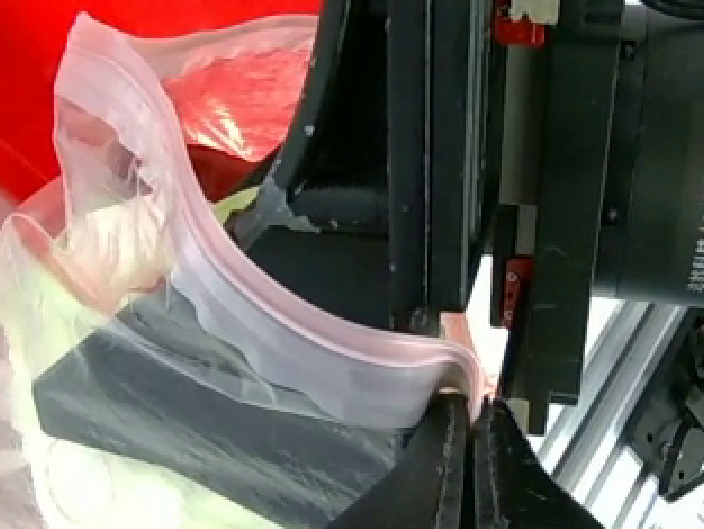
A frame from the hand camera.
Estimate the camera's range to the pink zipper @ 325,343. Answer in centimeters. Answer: Somewhere near 14.3 cm.
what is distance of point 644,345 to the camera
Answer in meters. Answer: Around 0.567 m.
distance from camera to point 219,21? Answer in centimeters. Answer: Point 219,21 sits about 44.3 cm away.
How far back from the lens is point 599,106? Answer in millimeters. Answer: It's roughly 132 mm from the lens.
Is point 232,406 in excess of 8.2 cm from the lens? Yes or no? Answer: Yes
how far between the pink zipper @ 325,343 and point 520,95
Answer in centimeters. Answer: Around 5.0 cm.
